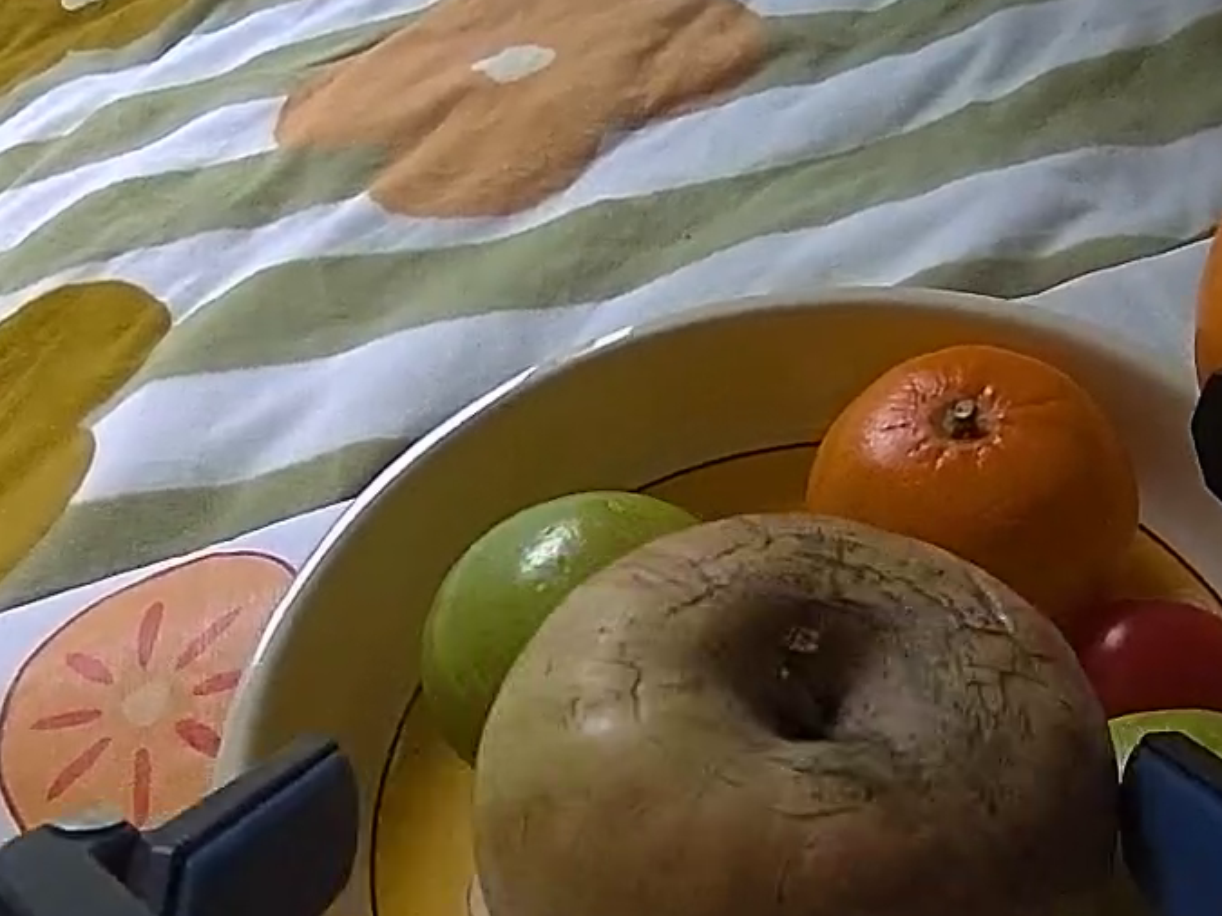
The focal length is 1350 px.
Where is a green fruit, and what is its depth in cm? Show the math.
Pixel: (504, 587)
Edges: (424, 701), (622, 492)
Span in the image = √((622 − 424)² + (701 − 492)²) = 288 px
True span ≈ 4.8 cm
Depth = focal length × true span ÷ span in the image = 1350 × 4.8 ÷ 288 = 22.5 cm
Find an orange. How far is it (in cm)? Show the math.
Pixel: (987, 457)
Edges: (851, 402), (1135, 529)
Span in the image = √((1135 − 851)² + (529 − 402)²) = 311 px
True span ≈ 5.4 cm
Depth = focal length × true span ÷ span in the image = 1350 × 5.4 ÷ 311 = 23.4 cm
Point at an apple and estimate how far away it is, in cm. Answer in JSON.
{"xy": [795, 808], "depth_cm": 11.2}
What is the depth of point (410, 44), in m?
0.817
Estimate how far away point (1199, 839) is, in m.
0.119
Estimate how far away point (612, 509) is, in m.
0.219
